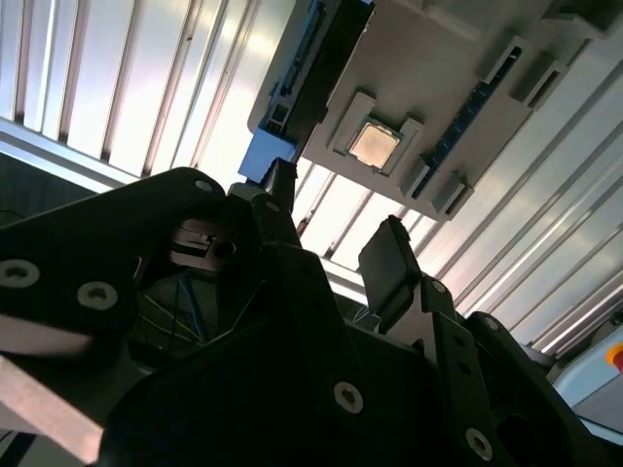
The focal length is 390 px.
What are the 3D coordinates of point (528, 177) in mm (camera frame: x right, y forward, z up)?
(202, 355, 49)

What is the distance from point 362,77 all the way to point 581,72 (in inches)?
6.94

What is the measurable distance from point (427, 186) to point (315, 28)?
0.200 m

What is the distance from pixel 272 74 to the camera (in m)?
0.316

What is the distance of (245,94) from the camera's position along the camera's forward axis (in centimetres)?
32.8

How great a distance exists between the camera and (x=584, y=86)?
312mm

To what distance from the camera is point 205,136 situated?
349 mm

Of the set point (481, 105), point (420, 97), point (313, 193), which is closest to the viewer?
point (481, 105)

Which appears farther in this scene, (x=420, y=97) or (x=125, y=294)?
(x=420, y=97)

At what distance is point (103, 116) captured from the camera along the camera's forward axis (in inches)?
13.48

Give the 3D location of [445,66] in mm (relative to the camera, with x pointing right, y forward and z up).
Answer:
(107, 302, 129)

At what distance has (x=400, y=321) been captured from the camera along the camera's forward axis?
0.119 meters

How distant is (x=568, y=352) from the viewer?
0.458 meters

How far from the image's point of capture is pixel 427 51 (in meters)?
0.297

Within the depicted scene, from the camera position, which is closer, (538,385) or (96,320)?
(96,320)

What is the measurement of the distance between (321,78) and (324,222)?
227mm

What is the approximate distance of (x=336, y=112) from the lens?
0.323m

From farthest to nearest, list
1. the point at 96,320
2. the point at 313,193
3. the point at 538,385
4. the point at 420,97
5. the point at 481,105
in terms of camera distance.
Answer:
the point at 313,193, the point at 420,97, the point at 481,105, the point at 538,385, the point at 96,320

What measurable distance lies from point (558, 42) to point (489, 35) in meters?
0.053

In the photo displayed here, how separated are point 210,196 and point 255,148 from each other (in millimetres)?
86

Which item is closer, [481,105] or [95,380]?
[95,380]

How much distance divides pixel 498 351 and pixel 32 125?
0.413 m

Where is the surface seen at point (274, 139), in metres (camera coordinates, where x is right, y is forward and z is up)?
(-0.017, 0.183, 0.043)
